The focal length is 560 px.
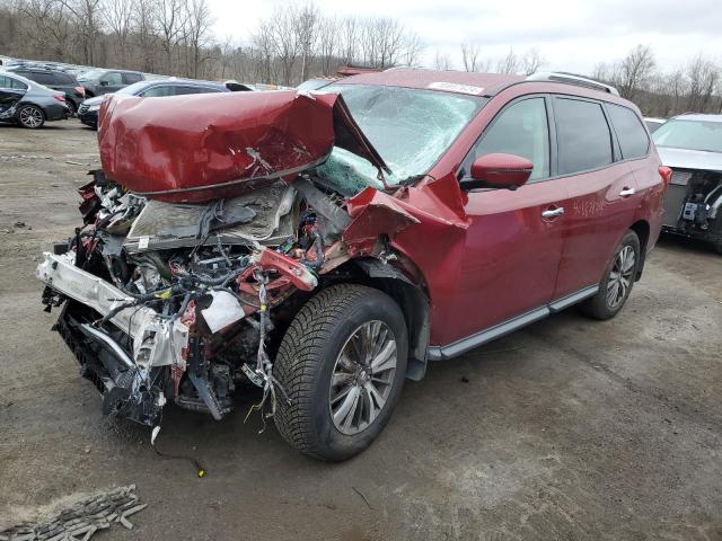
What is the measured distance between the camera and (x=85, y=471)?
8.64ft

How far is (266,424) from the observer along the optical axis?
10.3ft

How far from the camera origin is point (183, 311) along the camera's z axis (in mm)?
2367

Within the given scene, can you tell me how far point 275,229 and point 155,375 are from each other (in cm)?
87

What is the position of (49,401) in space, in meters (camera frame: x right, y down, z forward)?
(-1.76, 0.74, 3.14)

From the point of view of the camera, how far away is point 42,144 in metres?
13.5

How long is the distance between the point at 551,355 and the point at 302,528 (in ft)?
8.76

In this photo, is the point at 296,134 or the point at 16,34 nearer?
the point at 296,134

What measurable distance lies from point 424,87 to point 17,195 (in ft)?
22.2

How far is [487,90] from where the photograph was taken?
3.47 meters

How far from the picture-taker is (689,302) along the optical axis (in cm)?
607

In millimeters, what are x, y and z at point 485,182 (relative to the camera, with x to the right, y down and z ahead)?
(678, -482, 3039)

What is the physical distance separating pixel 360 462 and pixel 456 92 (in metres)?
2.30

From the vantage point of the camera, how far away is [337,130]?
9.48 feet

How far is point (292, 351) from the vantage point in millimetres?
2547

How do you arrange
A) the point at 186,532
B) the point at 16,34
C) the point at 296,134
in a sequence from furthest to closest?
the point at 16,34 > the point at 296,134 > the point at 186,532

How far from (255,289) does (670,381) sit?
334 centimetres

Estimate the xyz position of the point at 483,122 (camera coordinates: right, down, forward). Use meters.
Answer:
(0.71, -0.87, 3.26)

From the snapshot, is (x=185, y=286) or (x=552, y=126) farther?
(x=552, y=126)

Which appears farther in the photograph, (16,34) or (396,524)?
(16,34)

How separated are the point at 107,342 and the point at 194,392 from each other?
500 millimetres

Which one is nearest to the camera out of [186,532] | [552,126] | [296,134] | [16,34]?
[186,532]

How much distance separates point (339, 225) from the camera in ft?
8.84
